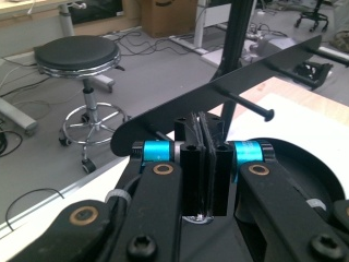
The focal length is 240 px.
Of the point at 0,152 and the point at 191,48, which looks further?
the point at 191,48

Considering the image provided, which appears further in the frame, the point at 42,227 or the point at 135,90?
the point at 135,90

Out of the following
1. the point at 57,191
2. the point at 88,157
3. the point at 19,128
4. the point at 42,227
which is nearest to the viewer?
the point at 42,227

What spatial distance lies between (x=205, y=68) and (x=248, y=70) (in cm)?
186.4

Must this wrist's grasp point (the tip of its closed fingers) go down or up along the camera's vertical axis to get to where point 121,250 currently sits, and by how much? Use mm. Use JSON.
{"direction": "down", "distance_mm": 16}

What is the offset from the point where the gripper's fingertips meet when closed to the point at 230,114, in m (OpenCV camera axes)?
(0.044, -0.024, 0.117)

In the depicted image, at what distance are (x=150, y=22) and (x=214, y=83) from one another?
95.99 inches

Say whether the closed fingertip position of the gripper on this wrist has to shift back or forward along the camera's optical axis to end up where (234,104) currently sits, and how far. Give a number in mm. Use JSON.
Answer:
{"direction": "forward", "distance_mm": 112}

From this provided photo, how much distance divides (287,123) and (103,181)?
0.341 meters

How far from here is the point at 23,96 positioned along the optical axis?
60.35 inches

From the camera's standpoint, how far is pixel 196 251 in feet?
0.865

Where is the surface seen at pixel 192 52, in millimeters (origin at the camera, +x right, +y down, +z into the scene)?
(167, -724, 2196)

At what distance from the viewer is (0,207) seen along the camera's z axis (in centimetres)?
96.6

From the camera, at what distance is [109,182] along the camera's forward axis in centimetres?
33.9

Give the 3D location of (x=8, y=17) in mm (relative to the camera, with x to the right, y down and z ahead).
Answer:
(-884, -600, 1253)

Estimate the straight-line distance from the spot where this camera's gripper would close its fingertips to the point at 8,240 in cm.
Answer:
28.7

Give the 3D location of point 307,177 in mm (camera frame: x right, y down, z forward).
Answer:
(194, 67, 341)

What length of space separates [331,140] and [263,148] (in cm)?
40.5

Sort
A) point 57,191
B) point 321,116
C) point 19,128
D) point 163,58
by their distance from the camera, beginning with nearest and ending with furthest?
1. point 321,116
2. point 57,191
3. point 19,128
4. point 163,58

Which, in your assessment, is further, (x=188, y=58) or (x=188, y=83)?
(x=188, y=58)

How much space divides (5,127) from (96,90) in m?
0.578

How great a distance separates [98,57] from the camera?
87.8 cm

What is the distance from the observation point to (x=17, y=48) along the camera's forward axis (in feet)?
4.421

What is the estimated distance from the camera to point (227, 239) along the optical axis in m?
0.275

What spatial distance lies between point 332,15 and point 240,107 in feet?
11.526

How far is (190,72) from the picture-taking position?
6.260 feet

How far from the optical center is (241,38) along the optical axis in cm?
123.6
